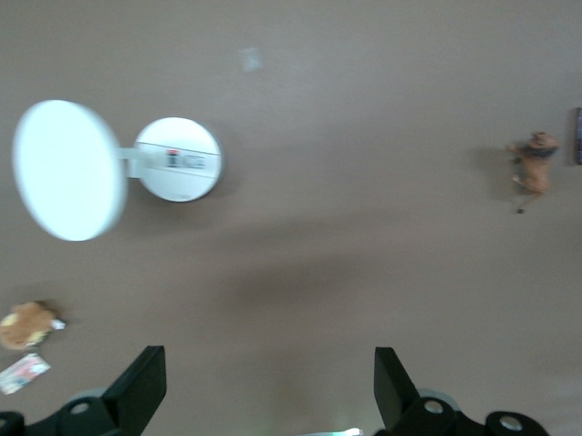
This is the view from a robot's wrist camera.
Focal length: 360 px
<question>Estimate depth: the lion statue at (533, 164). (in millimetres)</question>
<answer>502</answer>
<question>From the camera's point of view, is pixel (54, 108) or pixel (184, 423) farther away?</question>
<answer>pixel (184, 423)</answer>
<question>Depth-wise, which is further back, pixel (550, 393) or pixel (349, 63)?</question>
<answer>pixel (550, 393)</answer>
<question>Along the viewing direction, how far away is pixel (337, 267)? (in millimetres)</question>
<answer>573</answer>
